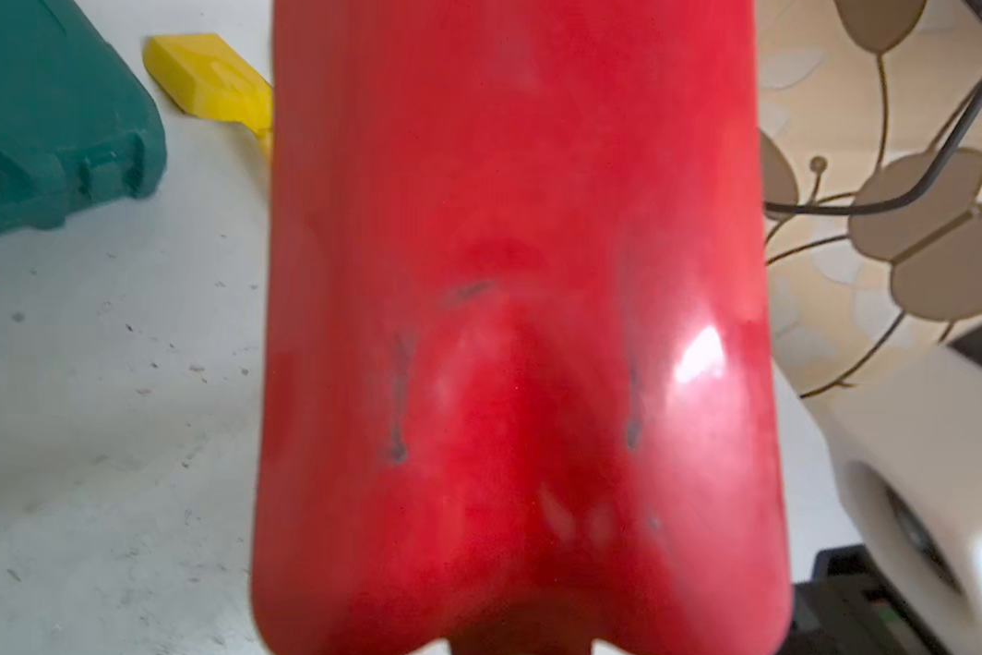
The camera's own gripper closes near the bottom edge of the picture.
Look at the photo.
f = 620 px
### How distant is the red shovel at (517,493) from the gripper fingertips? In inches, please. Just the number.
1.3

